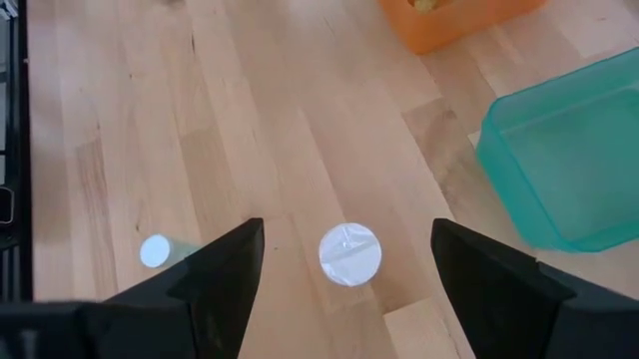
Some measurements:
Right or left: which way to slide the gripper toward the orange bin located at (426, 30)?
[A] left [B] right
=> [B]
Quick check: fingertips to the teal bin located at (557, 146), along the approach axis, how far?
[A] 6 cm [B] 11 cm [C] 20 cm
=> [C]
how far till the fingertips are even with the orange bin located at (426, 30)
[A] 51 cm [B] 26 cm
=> [B]
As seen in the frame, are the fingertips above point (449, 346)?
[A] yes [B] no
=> [A]
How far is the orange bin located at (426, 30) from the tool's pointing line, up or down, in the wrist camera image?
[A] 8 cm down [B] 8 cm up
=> [B]
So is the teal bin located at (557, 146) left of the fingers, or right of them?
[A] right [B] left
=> [A]
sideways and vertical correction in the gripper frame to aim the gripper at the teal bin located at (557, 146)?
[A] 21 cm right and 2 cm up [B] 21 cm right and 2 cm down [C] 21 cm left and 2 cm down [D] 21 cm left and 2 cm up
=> [B]
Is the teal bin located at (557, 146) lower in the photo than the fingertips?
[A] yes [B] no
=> [B]
